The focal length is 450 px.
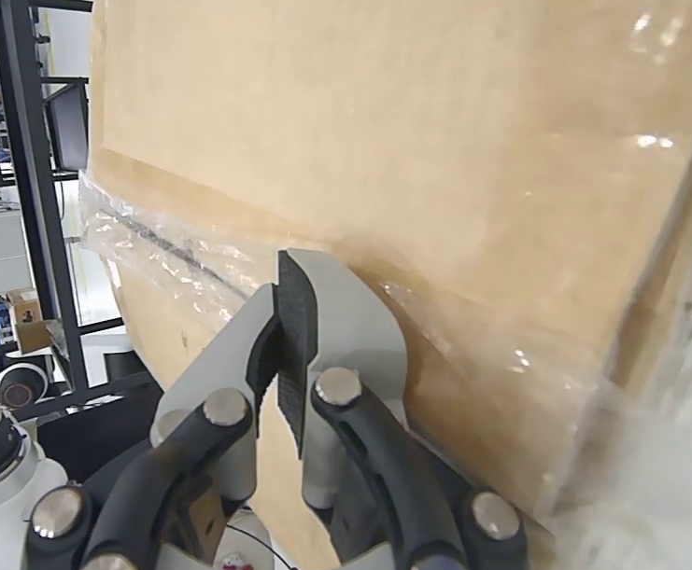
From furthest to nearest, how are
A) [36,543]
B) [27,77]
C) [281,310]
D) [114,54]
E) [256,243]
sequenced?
[27,77] → [114,54] → [256,243] → [281,310] → [36,543]

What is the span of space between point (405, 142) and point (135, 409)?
2.986 feet

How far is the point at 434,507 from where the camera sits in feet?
0.223

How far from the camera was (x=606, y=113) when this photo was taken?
0.082 m

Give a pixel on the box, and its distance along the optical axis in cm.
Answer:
[459, 95], 10.1 cm

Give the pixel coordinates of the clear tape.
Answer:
(162,243)

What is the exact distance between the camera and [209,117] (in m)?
0.174

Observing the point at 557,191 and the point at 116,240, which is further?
the point at 116,240

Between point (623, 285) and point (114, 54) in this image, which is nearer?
point (623, 285)

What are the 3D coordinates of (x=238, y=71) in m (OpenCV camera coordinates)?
(-0.039, -0.076, 0.156)

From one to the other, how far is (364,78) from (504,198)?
0.166 ft

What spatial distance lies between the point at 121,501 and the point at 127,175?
226 mm

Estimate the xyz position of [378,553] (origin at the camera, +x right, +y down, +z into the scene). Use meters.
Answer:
(0.004, 0.037, 0.064)

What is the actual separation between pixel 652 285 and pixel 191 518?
0.091m

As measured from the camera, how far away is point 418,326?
122 millimetres

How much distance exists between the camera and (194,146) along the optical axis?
187 mm

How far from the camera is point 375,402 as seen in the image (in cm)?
8.4

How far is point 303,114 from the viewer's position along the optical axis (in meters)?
0.138

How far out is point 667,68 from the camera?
74 millimetres
